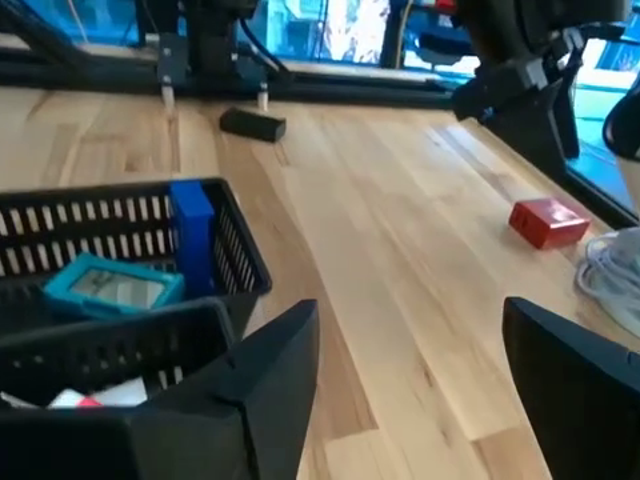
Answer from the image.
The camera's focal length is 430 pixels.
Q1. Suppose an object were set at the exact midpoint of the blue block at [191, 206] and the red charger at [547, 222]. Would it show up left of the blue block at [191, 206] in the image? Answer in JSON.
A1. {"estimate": "no"}

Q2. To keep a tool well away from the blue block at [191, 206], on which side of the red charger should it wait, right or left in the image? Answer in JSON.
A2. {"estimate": "right"}

